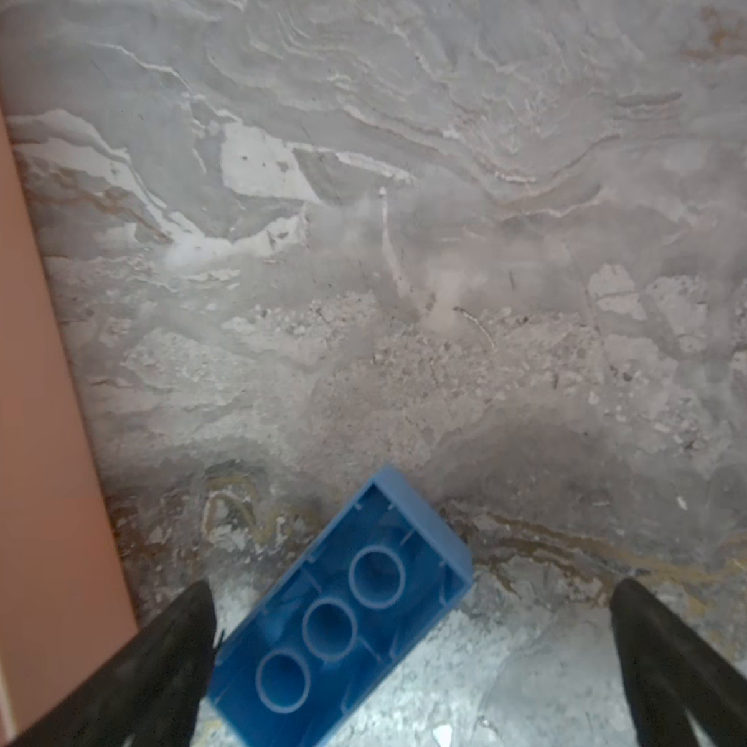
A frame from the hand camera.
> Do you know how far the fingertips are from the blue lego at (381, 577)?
0.3 inches
